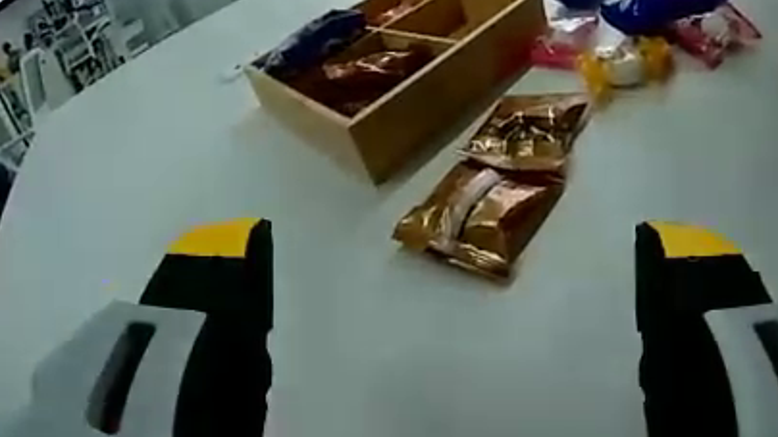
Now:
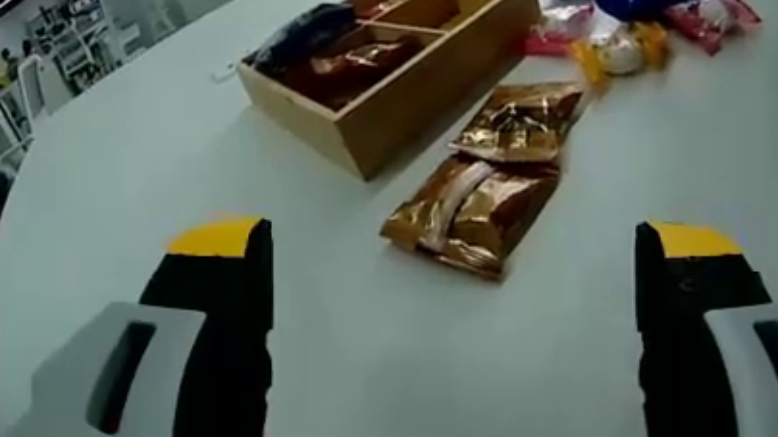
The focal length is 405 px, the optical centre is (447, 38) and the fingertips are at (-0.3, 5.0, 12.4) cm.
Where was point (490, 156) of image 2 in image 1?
[498, 163]
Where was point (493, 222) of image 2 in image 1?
[502, 227]
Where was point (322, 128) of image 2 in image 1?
[334, 133]
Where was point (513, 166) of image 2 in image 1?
[520, 174]
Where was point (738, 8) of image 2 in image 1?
[739, 23]
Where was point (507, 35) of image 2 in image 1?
[514, 45]
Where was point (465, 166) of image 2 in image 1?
[474, 173]
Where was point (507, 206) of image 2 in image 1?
[514, 213]
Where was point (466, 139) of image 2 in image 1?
[475, 147]
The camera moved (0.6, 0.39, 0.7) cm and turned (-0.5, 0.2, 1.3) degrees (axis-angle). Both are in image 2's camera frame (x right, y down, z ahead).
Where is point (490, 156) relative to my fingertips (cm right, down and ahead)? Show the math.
Same point in image 1: (498, 163)
Lens distortion: small
With the camera's turn undone = (498, 163) rotated by (0.5, -0.2, -1.3) degrees = (499, 158)
Parallax in x = 499 - 490 = 9 px, too small to triangulate
Depth ~ 20.4 cm
Right of the camera ~ 2.2 cm
Down from the camera ~ 6.1 cm
From the fingertips = (right, down, depth) - fingertips = (2.2, 6.1, 20.4) - (-0.3, 5.0, 12.4) = (2.5, 1.1, 8.0) cm
Between the fingers? no
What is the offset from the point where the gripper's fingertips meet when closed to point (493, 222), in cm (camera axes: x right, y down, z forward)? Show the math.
Same point in image 1: (502, 227)
Lens distortion: significant, but it mostly cancels in the depth
With the camera's turn undone = (502, 227) rotated by (0.5, -0.2, -1.3) degrees = (505, 221)
Parallax in x = 505 - 493 = 12 px
Pixels from centre = 505 - 447 = 58 px
Depth = (focal length * move right - pixels from centre * move ahead) / parallax = (405 * 0.6 - 58 * 0.7) / 12 = (243 - 40.6) / 12 = 202.4 / 12 = 16.9 cm
Right of the camera ~ 2.1 cm
Down from the camera ~ 8.3 cm
From the fingertips = (right, down, depth) - fingertips = (2.1, 8.3, 16.9) - (-0.3, 5.0, 12.4) = (2.4, 3.3, 4.5) cm
Between the fingers? no
